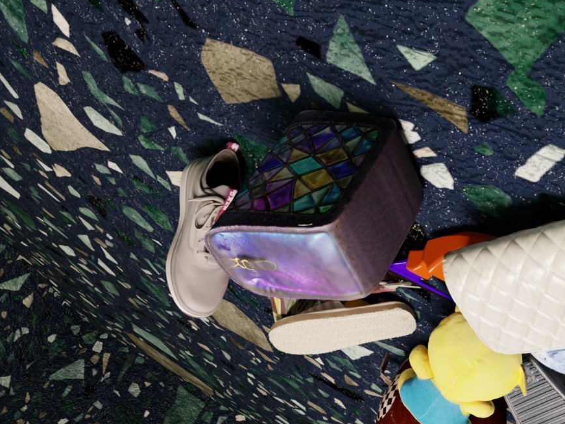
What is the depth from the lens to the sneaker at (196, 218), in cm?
88.1
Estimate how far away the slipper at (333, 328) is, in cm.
102.9
